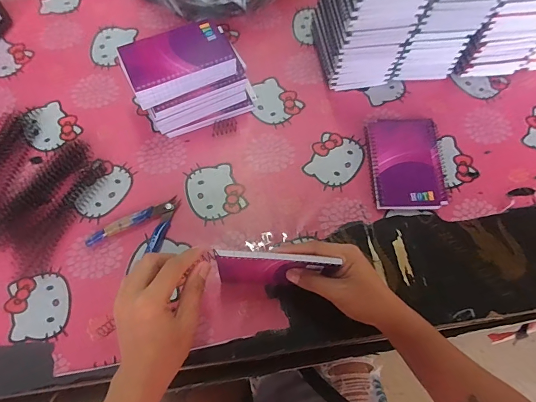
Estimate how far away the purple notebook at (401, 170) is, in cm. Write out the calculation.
Endpoints: (406, 119), (406, 210)
Physical size ≈ 12.4 cm
Size in pixels = 210 - 119 = 91 px
Focal length ≈ 380 px
Distance from the camera = focal length * physical size / size in pixels = 380 * 12.4 / 91 = 51.8 cm
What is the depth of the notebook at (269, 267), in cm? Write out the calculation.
Endpoints: (215, 260), (342, 265)
Physical size ≈ 14.3 cm
Size in pixels = sqrt((342 - 215)^2 + (265 - 260)^2) = 127 px
Distance from the camera = focal length * physical size / size in pixels = 380 * 14.3 / 127 = 42.8 cm
